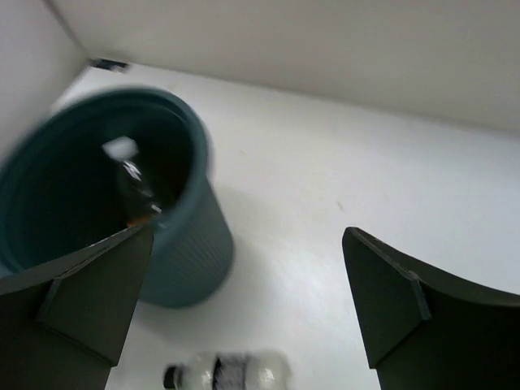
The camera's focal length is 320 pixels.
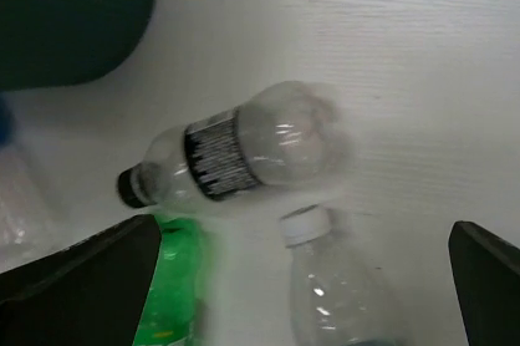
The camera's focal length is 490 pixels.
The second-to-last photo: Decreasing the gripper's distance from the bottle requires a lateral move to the left.
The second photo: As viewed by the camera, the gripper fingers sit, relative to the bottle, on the left.
